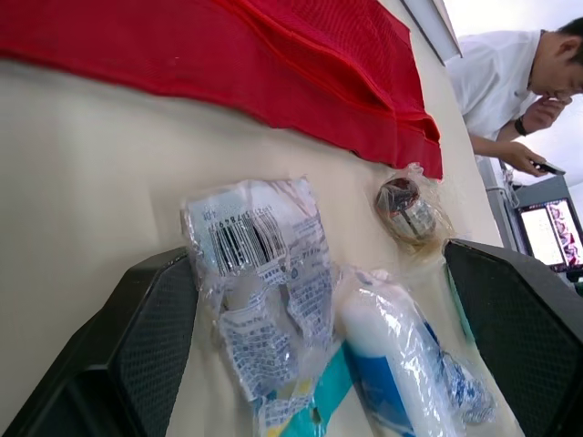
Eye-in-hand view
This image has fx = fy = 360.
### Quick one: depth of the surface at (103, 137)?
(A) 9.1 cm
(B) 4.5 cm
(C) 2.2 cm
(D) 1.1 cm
A

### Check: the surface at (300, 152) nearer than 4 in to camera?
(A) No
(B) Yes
A

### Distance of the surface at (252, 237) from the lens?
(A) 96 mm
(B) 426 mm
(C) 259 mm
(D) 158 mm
A

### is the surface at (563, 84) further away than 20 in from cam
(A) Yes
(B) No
A

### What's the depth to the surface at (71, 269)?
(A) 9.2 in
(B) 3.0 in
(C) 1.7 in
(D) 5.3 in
B

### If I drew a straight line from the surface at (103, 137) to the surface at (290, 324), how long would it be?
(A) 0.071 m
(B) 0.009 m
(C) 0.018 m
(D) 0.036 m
A

